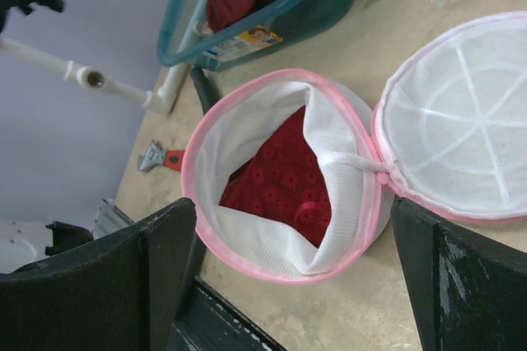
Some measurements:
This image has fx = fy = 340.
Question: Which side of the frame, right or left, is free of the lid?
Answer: Left

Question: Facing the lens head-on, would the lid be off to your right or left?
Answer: Left

